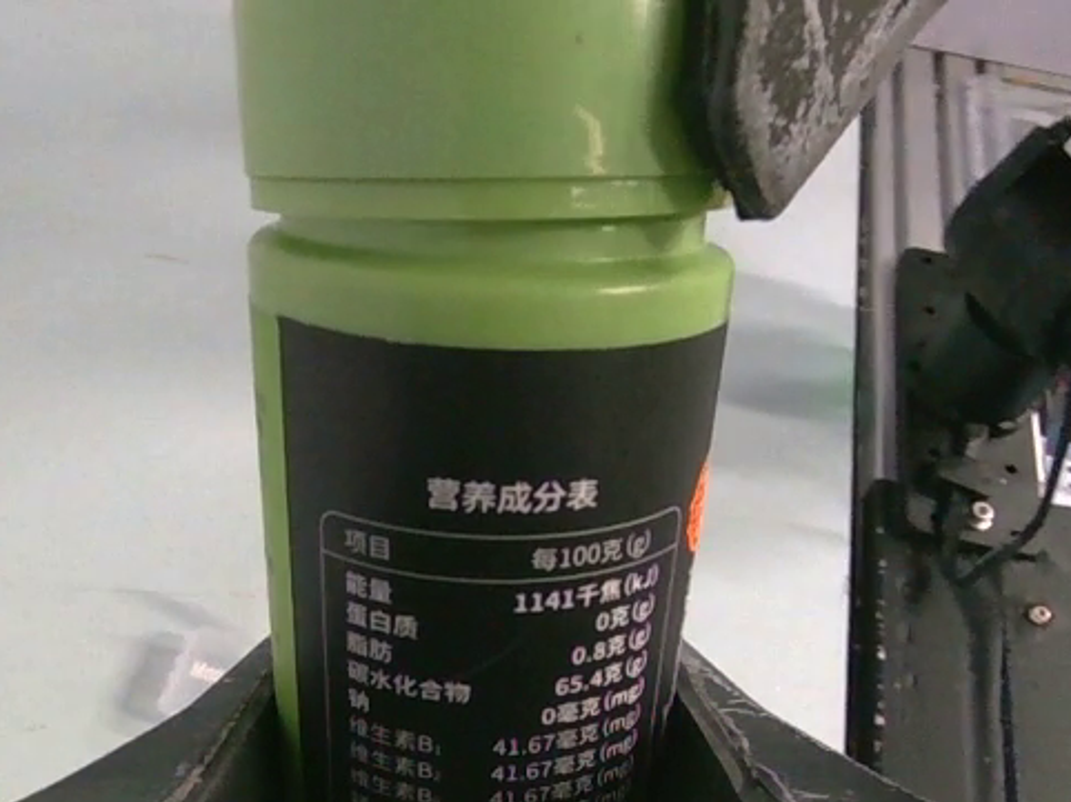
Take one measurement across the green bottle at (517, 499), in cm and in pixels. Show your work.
Real size: about 4.5 cm
Endpoints: (265, 513), (700, 489)
Apparent size = sqrt((700 - 265)^2 + (513 - 489)^2) = 436 px
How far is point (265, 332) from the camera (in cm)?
9.2
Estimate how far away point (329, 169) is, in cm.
8.1
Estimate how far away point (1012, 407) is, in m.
0.480
